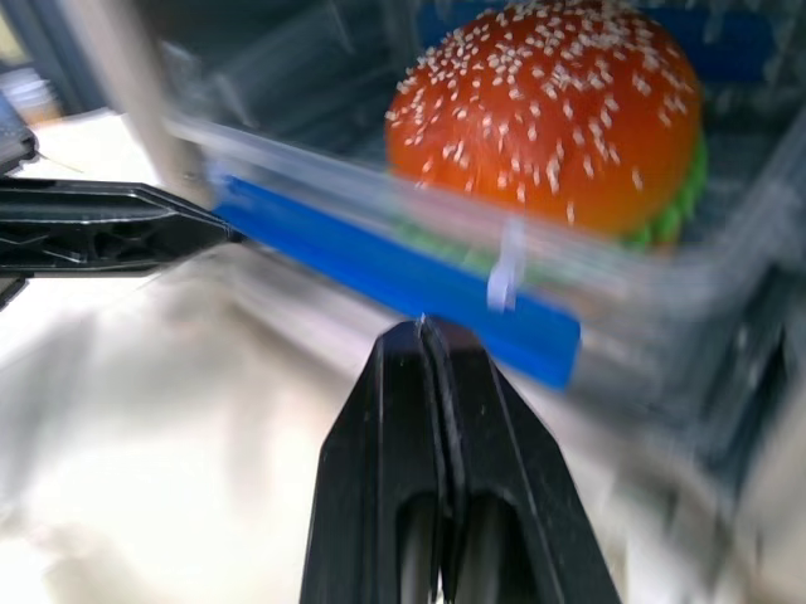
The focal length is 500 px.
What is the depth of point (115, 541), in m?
0.178
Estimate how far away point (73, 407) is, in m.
0.242
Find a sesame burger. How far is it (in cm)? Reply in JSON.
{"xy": [542, 118], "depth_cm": 13.9}
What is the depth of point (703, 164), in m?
0.160
